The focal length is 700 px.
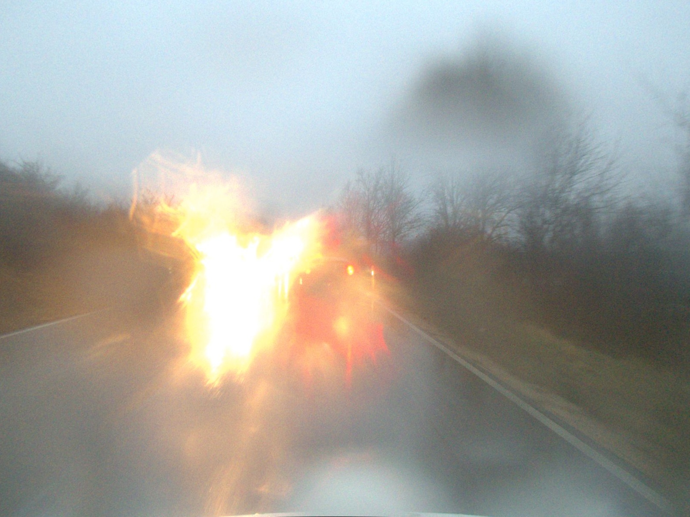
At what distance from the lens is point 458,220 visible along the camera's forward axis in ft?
90.4

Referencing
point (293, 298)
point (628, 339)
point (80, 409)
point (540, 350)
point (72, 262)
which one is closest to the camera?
point (80, 409)

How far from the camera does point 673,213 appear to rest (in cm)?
1273

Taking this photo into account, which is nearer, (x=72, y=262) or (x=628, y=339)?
(x=628, y=339)

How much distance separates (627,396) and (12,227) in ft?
71.5

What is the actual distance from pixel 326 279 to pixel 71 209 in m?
18.6

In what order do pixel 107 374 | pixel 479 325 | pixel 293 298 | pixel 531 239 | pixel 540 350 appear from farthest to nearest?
pixel 531 239
pixel 293 298
pixel 479 325
pixel 540 350
pixel 107 374

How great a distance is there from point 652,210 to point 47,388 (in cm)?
1046

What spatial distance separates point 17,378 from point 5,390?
566 millimetres

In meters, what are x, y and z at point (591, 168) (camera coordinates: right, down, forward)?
(6.76, -2.36, 19.22)

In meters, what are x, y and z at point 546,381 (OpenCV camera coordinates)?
(2.60, 1.52, 9.08)

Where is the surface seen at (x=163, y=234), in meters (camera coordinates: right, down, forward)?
(-11.94, -1.52, 45.47)

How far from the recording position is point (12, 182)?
25.1 metres

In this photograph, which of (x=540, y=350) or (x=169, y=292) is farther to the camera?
(x=169, y=292)

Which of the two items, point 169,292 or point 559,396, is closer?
point 559,396

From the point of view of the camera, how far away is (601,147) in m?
18.7

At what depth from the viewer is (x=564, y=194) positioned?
20163 mm

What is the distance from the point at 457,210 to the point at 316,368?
473 inches

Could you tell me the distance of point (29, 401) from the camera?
7173 millimetres

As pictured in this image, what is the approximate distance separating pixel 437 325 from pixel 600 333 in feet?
11.7

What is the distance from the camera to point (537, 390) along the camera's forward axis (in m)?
8.32

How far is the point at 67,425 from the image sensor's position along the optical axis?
245 inches

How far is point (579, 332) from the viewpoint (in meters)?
14.7
